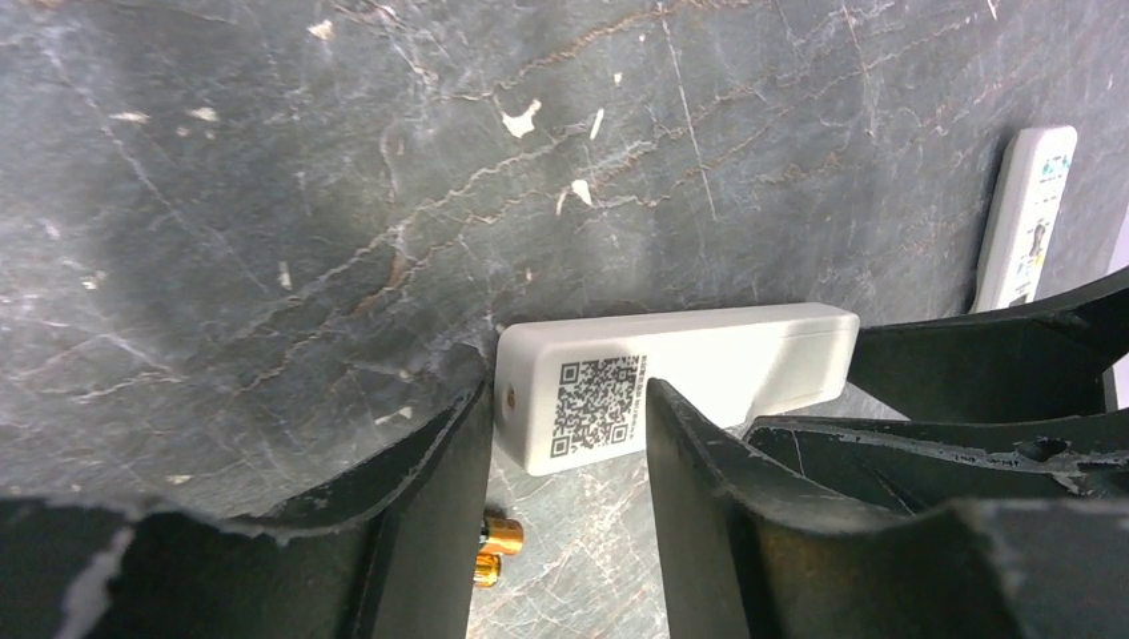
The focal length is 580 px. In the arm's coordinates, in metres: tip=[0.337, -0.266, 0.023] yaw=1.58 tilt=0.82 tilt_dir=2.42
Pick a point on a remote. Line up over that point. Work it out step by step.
Remote: pixel (1040, 149)
Going straight down, the gripper lands at: (566, 393)
Error right in the picture ≈ 0.288 m
Error up in the picture ≈ 0.055 m
Picture right, in the arm's axes = (cos(yaw), sin(yaw)) = (cos(1.58), sin(1.58)) = (-0.009, 1.000)
Picture up, in the arm's axes = (-sin(yaw), cos(yaw)) = (-1.000, -0.009)
Move = error right * picture right + error up * picture up = 0.288 * (-0.009, 1.000) + 0.055 * (-1.000, -0.009) = (-0.058, 0.288) m
Goal = tip + move = (0.337, -0.266) + (-0.058, 0.288) = (0.279, 0.022) m
Length of the move = sqrt((-0.058)^2 + 0.288^2) = 0.294 m
Lined up already (within 0.02 m)? 0.294 >= 0.02, so no
